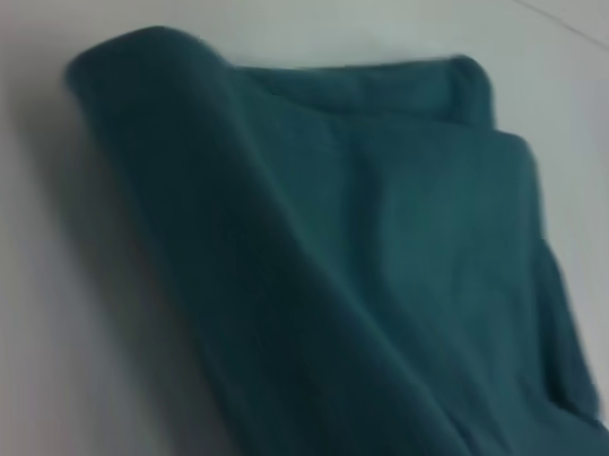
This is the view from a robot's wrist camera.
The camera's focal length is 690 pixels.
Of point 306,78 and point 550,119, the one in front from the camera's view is point 306,78.
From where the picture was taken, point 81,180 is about 20.7 cm away.
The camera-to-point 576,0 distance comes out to 59.6 cm.
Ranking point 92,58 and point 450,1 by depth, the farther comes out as point 450,1.
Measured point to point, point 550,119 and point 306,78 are 25.0 cm apart.
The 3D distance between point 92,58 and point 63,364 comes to 8.9 cm.
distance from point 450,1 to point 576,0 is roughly 23.0 cm
